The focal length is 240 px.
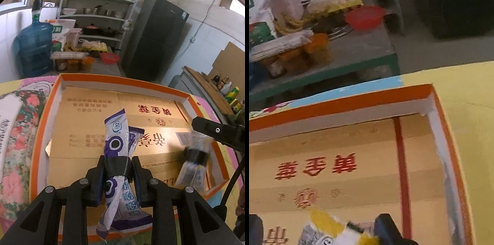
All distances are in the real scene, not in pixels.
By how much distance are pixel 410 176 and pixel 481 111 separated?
0.319ft

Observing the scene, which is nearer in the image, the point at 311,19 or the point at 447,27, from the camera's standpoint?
the point at 311,19

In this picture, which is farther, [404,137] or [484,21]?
[484,21]

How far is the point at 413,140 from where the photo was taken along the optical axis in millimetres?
201

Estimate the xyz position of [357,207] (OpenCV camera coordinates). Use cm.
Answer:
(-0.9, 6.1, 16.7)

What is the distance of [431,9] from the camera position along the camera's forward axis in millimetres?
1579

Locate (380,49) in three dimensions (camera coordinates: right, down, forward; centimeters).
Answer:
(4.0, -26.7, 84.9)

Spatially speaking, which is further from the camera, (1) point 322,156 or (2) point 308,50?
(2) point 308,50

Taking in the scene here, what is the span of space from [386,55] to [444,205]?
2.388ft

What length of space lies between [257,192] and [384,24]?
3.078 feet

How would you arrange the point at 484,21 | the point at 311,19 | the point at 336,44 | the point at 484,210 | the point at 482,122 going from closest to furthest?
the point at 484,210, the point at 482,122, the point at 336,44, the point at 311,19, the point at 484,21

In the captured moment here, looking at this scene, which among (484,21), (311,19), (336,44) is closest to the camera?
(336,44)

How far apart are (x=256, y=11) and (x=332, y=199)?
116.3 centimetres

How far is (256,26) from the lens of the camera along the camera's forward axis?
99.6 cm

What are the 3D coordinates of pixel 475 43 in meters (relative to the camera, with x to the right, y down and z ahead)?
(0.824, -0.621, 1.668)

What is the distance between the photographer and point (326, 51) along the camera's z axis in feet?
2.740

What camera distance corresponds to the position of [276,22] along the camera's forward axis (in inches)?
44.47

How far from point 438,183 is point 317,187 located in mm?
96

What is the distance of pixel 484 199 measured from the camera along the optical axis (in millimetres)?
157

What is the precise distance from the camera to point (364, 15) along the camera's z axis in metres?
1.003

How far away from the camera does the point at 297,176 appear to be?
0.199 meters

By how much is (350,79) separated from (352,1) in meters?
0.554

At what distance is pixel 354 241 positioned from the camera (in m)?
0.095
